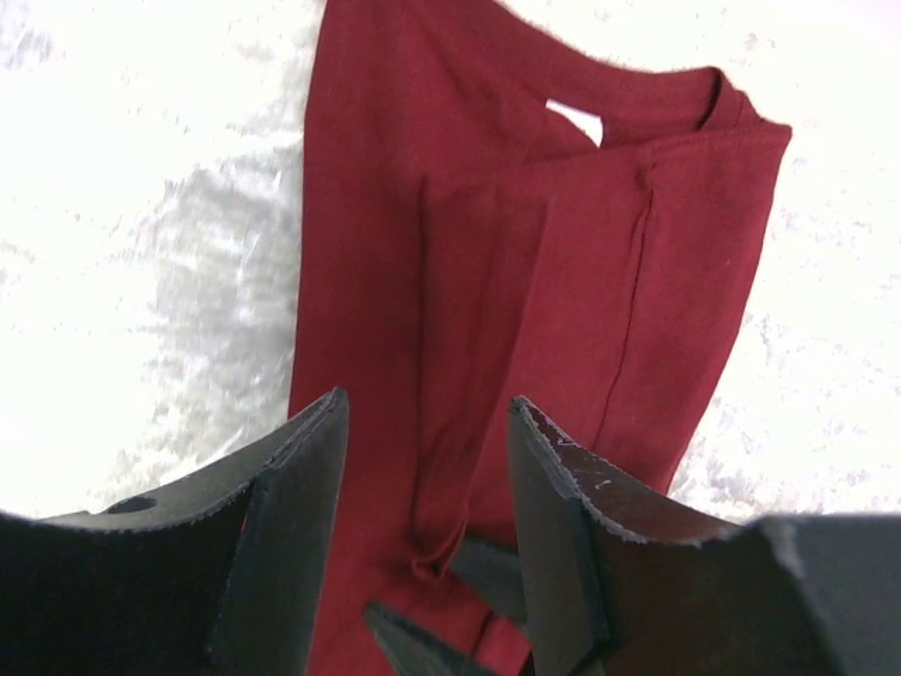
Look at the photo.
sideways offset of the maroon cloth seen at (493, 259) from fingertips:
1 inch to the right
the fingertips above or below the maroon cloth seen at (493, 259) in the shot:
below
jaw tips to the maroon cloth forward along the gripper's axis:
4 inches
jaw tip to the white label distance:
7 inches
